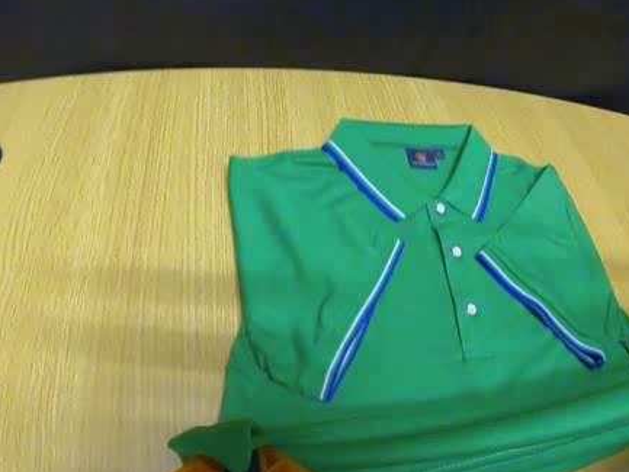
1. Taking depth into account, what's the distance between the wooden table @ (22, 346) and the spot at pixel (48, 179) (cm)?
17.8
2. How far is the green polo shirt @ (442, 302) from me, looking through this camera (cm)?
34.5
3. what is distance of the spot at pixel (3, 131) to the camera
Answer in cm.
39.4
4. Of the two, the wooden table @ (22, 346) and the spot at pixel (109, 106), which is closest to the camera?
wooden table @ (22, 346)
5. depth of the spot at pixel (143, 211)
Answer in cm.
36.0
